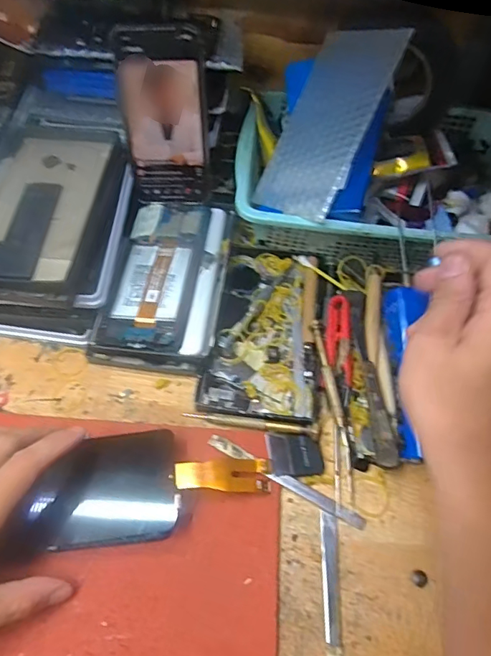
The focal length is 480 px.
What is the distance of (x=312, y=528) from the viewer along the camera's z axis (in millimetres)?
351

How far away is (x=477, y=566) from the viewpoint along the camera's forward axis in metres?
0.250

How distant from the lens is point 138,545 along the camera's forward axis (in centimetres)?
33.6

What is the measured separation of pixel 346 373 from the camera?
1.300 feet

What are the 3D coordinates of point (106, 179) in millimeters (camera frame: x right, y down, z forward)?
(-123, -131, 424)

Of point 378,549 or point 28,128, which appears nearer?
point 378,549

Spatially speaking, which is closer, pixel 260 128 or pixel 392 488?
pixel 392 488

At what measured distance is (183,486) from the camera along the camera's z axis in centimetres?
34.2

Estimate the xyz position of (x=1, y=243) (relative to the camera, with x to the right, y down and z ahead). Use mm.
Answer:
(-199, -69, 391)

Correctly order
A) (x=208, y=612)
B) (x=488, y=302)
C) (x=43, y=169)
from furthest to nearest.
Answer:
(x=43, y=169), (x=208, y=612), (x=488, y=302)

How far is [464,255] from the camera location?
0.285m

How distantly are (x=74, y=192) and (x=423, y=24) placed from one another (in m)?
0.346

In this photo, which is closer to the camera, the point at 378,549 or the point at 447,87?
the point at 378,549

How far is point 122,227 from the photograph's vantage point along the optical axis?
0.437 meters

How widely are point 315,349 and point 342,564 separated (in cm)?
16.5

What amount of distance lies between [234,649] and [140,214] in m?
0.364

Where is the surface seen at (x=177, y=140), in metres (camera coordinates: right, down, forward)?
(-0.062, -0.169, 0.433)

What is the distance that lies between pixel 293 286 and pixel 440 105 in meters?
0.225

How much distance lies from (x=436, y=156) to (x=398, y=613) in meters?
0.375

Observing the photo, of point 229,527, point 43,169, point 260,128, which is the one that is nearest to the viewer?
point 229,527

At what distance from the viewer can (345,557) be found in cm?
34.1

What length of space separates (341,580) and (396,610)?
0.039 m

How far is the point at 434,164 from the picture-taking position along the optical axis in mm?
440
